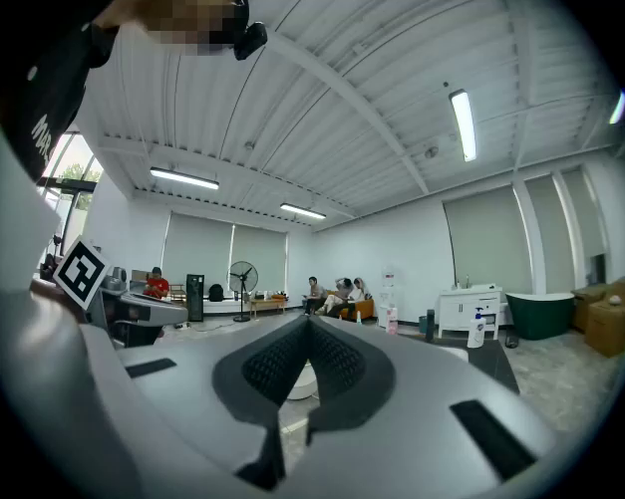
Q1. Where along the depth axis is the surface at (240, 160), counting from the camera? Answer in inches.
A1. Close to 80.6 inches.

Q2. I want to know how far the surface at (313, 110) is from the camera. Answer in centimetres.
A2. Somewhere near 128.3 centimetres.

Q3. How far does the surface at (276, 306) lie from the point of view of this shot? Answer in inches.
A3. Roughly 163.4 inches from the viewpoint.

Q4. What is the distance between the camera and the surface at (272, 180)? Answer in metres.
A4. Around 2.508 metres.

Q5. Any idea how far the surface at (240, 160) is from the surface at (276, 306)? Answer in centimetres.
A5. I'd say 371.3 centimetres.

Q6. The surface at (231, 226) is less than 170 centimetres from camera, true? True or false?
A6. false

